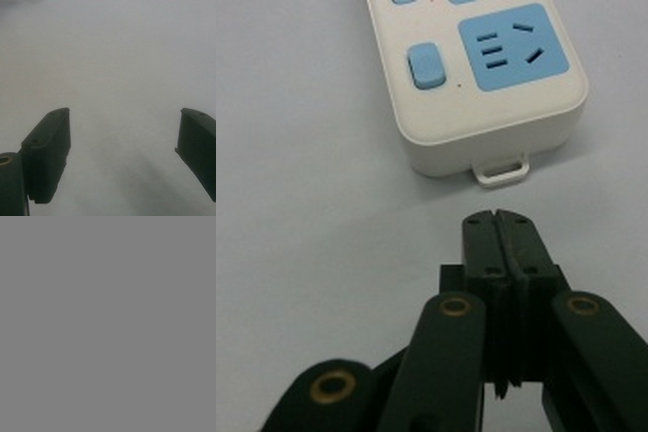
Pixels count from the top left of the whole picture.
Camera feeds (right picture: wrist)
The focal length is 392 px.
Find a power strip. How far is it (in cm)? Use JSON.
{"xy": [487, 81], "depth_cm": 14.1}
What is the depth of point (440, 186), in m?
0.161
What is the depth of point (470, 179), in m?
0.162
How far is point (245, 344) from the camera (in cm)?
14.3
